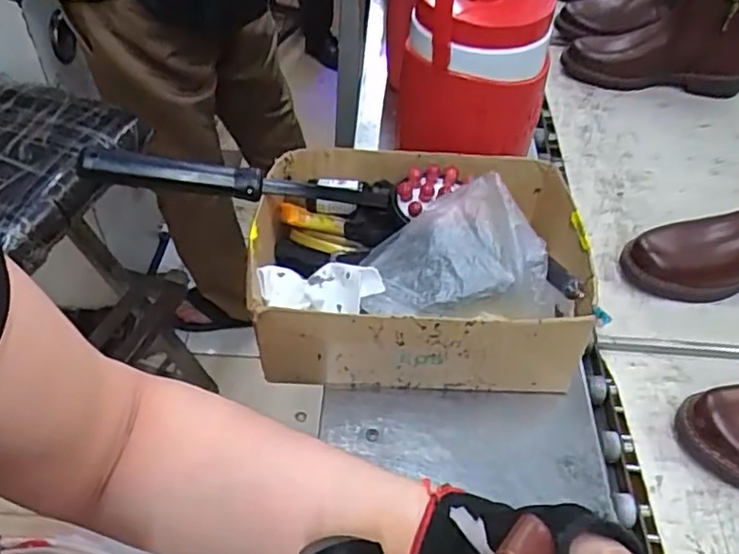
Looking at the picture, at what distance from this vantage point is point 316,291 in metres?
0.539

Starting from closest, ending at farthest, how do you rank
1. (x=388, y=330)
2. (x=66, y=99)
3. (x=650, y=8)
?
(x=388, y=330) → (x=66, y=99) → (x=650, y=8)

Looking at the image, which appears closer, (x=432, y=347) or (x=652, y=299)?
(x=432, y=347)

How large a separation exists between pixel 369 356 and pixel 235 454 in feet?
0.739

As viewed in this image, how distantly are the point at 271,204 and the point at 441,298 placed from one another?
18.9 cm

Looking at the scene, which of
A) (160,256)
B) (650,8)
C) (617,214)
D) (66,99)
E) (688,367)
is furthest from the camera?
(160,256)

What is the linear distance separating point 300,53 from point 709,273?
183.3 centimetres

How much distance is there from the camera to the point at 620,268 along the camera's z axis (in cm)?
68.4

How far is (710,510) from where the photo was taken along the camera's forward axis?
0.515 m

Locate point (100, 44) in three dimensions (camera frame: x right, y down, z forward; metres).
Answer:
(-0.390, -0.337, 0.927)

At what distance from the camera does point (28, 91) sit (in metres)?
0.874

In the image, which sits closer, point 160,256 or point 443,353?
point 443,353

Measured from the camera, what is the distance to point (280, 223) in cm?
60.8

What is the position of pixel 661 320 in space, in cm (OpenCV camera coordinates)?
(29.6, 4.5, 64.7)

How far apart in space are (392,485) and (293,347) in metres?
0.246

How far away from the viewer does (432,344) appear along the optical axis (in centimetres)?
49.1

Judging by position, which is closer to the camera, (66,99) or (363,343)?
(363,343)

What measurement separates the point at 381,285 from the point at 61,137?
53.1cm

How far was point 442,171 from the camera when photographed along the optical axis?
58.7 centimetres

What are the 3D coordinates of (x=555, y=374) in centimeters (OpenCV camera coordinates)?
(15.5, 8.2, 53.1)

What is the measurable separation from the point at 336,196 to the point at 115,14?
539mm

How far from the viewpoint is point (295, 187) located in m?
0.570

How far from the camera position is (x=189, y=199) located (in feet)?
4.190
